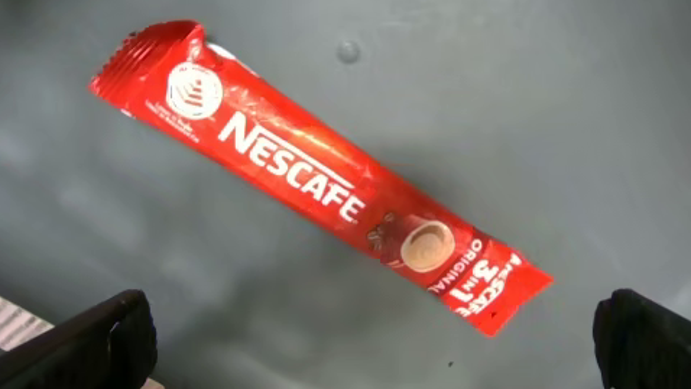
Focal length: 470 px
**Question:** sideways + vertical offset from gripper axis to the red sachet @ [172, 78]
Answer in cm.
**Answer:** 5.5 centimeters to the left and 3.4 centimeters up.

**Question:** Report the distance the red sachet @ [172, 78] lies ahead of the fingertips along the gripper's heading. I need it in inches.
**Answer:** 2.0 inches.

